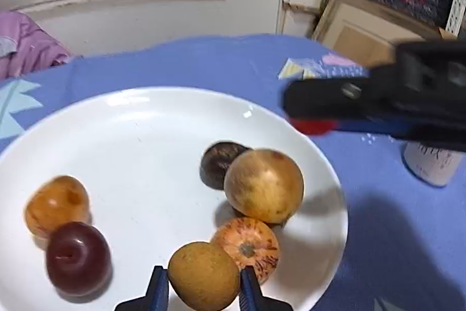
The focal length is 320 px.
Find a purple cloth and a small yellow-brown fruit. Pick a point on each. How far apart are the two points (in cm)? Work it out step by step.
Purple cloth: at (8, 44), depth ≈ 70.6 cm
Small yellow-brown fruit: at (202, 273), depth ≈ 11.2 cm
Offset across the image ≈ 73.0 cm
Depth offset = 70.6 - 11.2 = 59.4 cm
Distance = sqrt(offset across the image^2 + depth offset^2) = sqrt(73.0^2 + 59.4^2) = 94.1 cm
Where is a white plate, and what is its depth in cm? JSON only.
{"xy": [134, 146], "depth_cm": 27.3}
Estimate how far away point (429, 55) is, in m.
0.064
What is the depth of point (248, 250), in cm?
16.3
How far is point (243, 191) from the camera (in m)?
0.169
